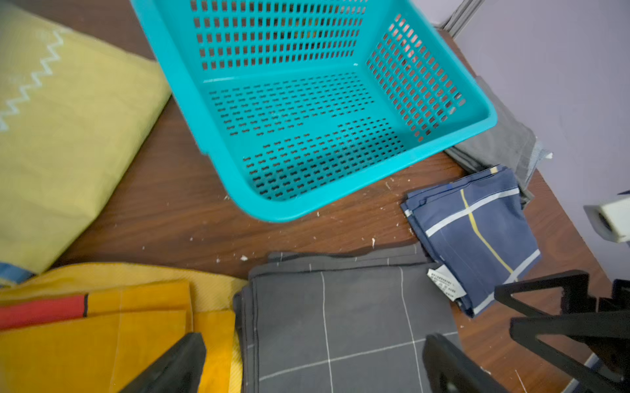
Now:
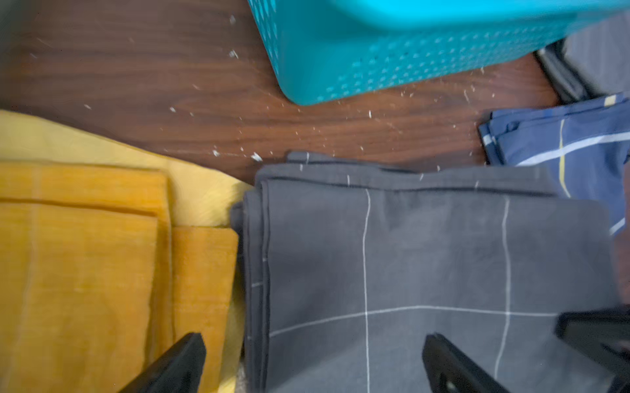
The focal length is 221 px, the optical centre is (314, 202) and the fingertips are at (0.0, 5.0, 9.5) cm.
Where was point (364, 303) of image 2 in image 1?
[327, 353]
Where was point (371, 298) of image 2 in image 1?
[332, 349]
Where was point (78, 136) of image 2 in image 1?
[141, 268]
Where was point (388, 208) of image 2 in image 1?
[337, 282]
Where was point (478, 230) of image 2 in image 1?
[391, 290]
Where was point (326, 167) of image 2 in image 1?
[295, 261]
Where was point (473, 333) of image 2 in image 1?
[401, 362]
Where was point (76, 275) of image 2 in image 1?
[140, 353]
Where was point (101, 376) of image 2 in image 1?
out of view
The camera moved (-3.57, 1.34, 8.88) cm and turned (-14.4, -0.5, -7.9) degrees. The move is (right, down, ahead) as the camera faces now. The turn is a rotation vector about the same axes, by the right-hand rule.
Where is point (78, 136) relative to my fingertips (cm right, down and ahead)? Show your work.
Match in image 1: (141, 268)
Lens distortion: small
Corrected for the turn = (141, 268) rotated by (14.4, 0.5, 7.9) degrees = (146, 187)
Parallax in x = 146 - 78 = 68 px
Pixels from centre = 146 - 314 = -168 px
Depth = (focal length * move right - pixels from centre * move ahead) / parallax = (221 * (-3.57) - (-168) * 8.88) / 68 = (-788.97 - (-1491.84)) / 68 = 702.87 / 68 = 10.3 cm
Right of the camera ~ -11.0 cm
Down from the camera ~ -2.9 cm
Offset = (right, down, depth) - fingertips = (-11.0, -2.9, 10.3) - (0.0, 5.0, 9.5) = (-11.0, -7.9, 0.8) cm
Between the fingers? no
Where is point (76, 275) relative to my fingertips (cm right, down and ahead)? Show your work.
Match in image 1: (140, 353)
Lens distortion: small
Corrected for the turn = (140, 353) rotated by (14.4, 0.5, 7.9) degrees = (149, 261)
Parallax in x = 149 - 76 = 73 px
Pixels from centre = 149 - 314 = -165 px
Depth = (focal length * move right - pixels from centre * move ahead) / parallax = (221 * (-3.57) - (-165) * 8.88) / 73 = (-788.97 - (-1465.2)) / 73 = 676.23 / 73 = 9.3 cm
Right of the camera ~ -10.1 cm
Down from the camera ~ 2.9 cm
Offset = (right, down, depth) - fingertips = (-10.1, 2.9, 9.3) - (0.0, 5.0, 9.5) = (-10.1, -2.1, -0.2) cm
Between the fingers? no
